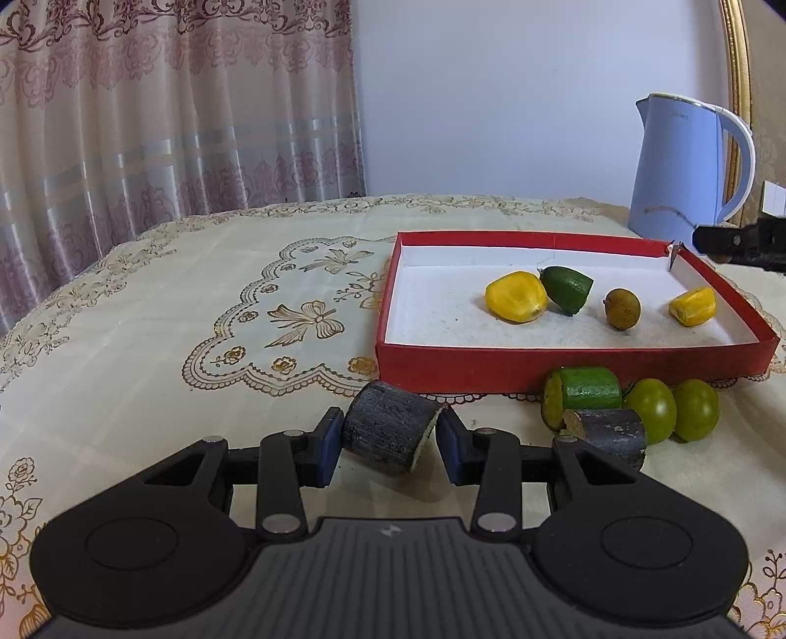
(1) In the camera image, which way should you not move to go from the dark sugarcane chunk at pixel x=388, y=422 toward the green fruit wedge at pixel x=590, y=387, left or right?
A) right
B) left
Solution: B) left
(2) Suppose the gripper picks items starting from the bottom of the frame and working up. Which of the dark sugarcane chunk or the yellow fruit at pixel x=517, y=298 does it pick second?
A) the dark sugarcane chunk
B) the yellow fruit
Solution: B) the yellow fruit
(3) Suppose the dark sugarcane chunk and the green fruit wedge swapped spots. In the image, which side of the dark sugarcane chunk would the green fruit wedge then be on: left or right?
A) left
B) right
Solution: A) left
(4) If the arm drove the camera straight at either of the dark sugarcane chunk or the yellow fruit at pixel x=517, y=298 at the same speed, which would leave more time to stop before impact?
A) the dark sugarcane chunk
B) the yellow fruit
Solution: B) the yellow fruit
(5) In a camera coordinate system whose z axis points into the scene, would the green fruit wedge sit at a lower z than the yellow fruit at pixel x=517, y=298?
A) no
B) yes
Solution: B) yes
